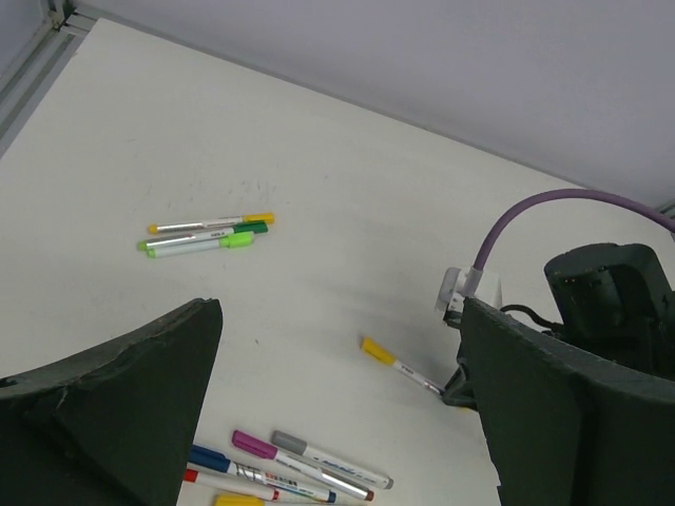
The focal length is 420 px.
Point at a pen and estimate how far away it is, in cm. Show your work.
Location: (287, 442)
Opposite edges: (272, 435), (391, 486)
Apparent span = √((391 - 272)² + (486 - 435)²) = 129 px
Real span ≈ 12.4 cm
Distance = focal length × real span / apparent span = 420 × 12.4 / 129 = 40.4 cm
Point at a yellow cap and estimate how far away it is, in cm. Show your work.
Location: (369, 345)
Opposite edges: (363, 342), (394, 362)
Apparent span = √((394 - 363)² + (362 - 342)²) = 37 px
Real span ≈ 4.2 cm
Distance = focal length × real span / apparent span = 420 × 4.2 / 37 = 47.7 cm
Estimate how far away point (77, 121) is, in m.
0.475
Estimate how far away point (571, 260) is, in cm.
30.9
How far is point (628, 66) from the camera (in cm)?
63.2
